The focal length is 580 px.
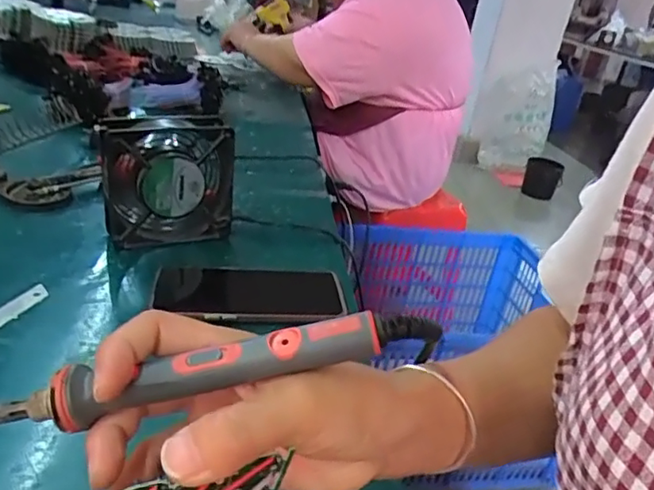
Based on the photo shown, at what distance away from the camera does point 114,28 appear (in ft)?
4.513

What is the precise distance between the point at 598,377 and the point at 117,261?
1.441 feet

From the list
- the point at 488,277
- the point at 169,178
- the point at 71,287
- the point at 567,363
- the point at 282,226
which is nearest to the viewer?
the point at 567,363

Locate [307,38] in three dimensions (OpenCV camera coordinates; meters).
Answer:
(-0.041, -0.437, 1.216)

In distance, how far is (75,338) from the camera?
0.442 metres

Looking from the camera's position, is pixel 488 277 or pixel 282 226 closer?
pixel 282 226

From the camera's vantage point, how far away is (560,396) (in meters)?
0.321

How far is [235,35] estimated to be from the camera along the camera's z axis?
1434mm

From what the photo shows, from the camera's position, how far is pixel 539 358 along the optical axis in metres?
0.351

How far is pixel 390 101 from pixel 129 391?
48.04 inches

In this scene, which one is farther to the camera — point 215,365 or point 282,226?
point 282,226

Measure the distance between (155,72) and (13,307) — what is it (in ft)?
2.145

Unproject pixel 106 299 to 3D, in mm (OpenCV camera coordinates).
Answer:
(-189, 47, 493)

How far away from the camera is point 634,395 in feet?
0.679

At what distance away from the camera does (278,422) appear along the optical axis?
21.6 centimetres

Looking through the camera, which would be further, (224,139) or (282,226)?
(282,226)

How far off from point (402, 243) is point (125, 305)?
0.993 meters

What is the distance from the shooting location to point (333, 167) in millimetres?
1348

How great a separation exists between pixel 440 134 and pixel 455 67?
24.6 centimetres

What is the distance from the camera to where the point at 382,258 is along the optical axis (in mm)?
1421

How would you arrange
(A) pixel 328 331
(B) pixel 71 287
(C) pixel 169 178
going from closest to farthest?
(A) pixel 328 331 → (B) pixel 71 287 → (C) pixel 169 178

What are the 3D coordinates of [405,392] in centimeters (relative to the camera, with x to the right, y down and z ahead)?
(3.5, 6.7, 26.1)

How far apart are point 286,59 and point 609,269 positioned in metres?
1.351
